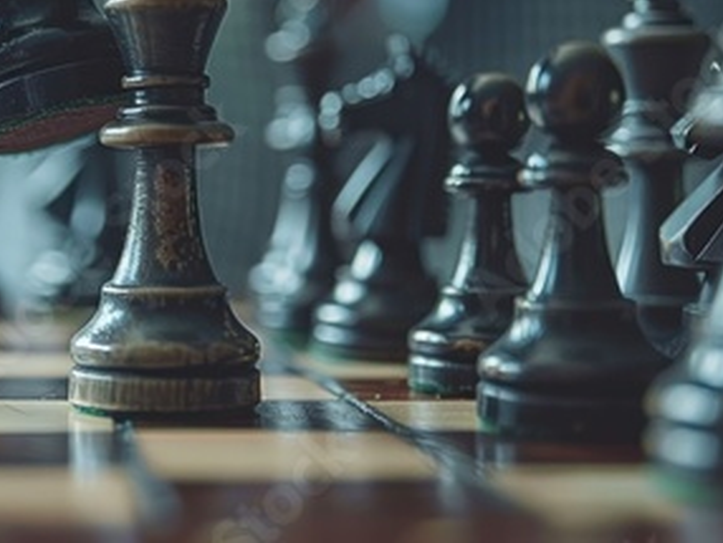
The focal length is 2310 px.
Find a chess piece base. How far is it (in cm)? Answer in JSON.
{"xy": [567, 372], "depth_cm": 36.3}
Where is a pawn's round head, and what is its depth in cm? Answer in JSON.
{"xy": [575, 92], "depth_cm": 37.0}
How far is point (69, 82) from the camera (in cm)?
40.5
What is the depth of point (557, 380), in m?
0.364
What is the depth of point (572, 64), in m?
0.371
